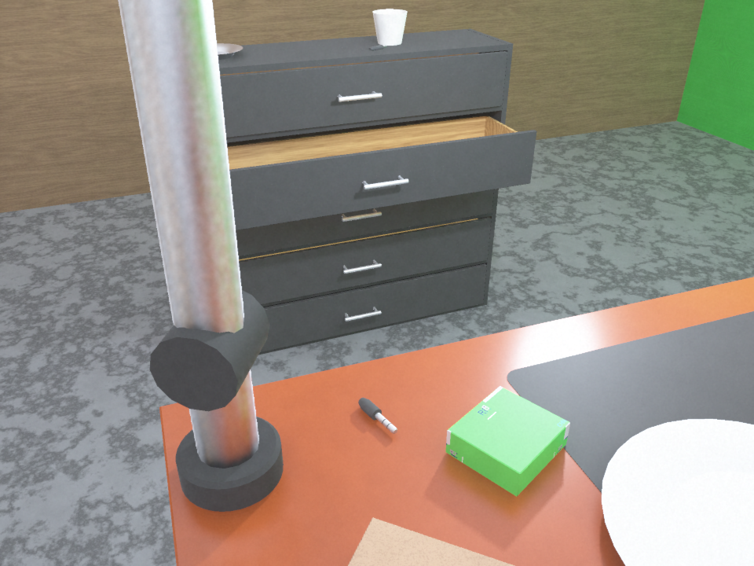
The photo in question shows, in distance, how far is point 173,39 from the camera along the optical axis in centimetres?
38.2

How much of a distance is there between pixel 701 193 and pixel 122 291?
2.525 m

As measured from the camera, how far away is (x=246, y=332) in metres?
0.511

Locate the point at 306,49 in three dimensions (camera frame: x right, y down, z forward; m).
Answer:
(-0.184, -0.612, 1.725)

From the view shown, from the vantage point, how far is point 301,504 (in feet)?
1.863

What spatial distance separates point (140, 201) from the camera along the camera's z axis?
294.9cm

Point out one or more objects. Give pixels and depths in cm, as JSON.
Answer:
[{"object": "box", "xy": [507, 439], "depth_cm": 59.3}]

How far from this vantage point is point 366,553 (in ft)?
1.515

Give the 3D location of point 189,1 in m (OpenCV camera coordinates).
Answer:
(-0.107, -0.161, 0.377)

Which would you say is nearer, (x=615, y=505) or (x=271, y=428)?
(x=615, y=505)

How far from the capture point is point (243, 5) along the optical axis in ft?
9.187

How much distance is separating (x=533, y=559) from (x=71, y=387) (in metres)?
1.647

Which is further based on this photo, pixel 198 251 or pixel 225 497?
pixel 225 497

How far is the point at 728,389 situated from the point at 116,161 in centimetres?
277.2

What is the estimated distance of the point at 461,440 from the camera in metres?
0.596

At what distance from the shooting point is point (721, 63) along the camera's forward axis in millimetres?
3615

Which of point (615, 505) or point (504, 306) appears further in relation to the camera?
point (504, 306)

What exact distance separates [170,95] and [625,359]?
0.569 m
